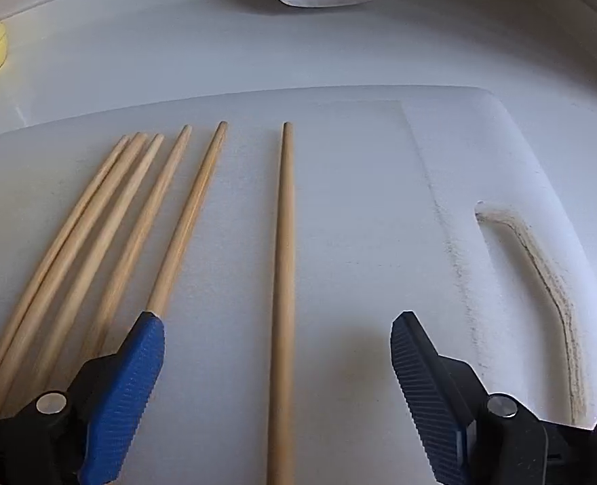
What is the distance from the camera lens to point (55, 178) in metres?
0.181

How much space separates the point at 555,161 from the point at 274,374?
0.175m

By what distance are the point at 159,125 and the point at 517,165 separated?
0.176m

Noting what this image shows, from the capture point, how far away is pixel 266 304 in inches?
5.34

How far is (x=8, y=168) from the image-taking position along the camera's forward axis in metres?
0.191

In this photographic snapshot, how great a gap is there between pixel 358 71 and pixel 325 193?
0.114 m

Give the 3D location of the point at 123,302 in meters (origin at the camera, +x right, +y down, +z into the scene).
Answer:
(-0.061, 0.021, 0.137)

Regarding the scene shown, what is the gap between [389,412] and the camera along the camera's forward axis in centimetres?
11.2

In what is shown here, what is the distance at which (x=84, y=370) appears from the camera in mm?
87

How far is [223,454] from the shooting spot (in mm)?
107

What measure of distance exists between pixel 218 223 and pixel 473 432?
0.116m

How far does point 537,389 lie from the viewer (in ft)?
0.372

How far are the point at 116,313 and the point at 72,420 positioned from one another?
0.067m

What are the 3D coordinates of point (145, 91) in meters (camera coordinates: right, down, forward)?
(-0.096, -0.095, 0.239)

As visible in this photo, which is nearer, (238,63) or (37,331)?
(37,331)

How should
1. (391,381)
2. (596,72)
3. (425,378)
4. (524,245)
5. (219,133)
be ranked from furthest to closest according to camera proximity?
(596,72) > (219,133) > (524,245) > (391,381) > (425,378)

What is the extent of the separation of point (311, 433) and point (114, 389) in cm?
5.7

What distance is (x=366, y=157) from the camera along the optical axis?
17.5 cm

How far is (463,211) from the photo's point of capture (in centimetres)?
15.6

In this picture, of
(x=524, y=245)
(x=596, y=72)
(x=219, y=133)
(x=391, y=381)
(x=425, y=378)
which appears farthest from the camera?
(x=596, y=72)

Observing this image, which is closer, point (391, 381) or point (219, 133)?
point (391, 381)

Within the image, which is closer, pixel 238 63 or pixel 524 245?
pixel 524 245

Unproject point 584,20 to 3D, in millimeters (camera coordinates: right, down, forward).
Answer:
(247, -185, 256)
